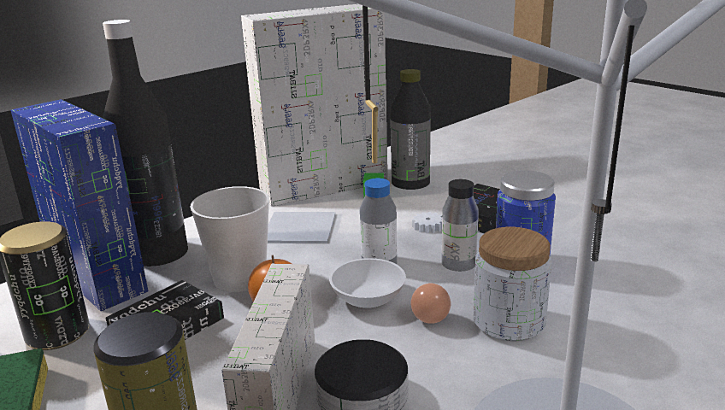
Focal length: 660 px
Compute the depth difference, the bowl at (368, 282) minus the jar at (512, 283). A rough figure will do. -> 5 inches.
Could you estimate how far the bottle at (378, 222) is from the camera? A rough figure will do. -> 31 inches.
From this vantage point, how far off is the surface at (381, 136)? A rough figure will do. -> 41 inches.
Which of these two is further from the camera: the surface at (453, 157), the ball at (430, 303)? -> The surface at (453, 157).
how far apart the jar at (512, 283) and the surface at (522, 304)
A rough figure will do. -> 1 inch.
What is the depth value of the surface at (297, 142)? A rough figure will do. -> 39 inches.
